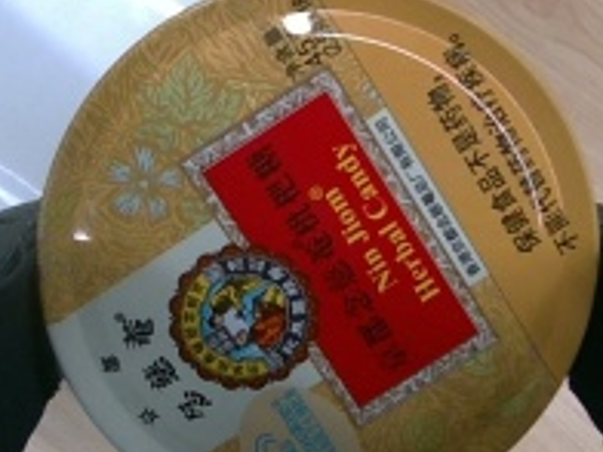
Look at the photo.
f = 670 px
Give the depth of the spot at x=87, y=447 relative to the camera. (in centimetres) About 24.9 cm.
Give the depth of the spot at x=466, y=47 relative to the camera. (in centimetres) About 7.8 cm.
Give the depth of the round gold candy tin at pixel x=315, y=250 relative to the camera. (in centimetres) About 7.9 cm.
Give the depth of the spot at x=410, y=358 relative to the camera. (in centimetres) About 8.3 cm.
Give the depth of the spot at x=124, y=26 relative to the camera. (in centimetres) About 25.1 cm.
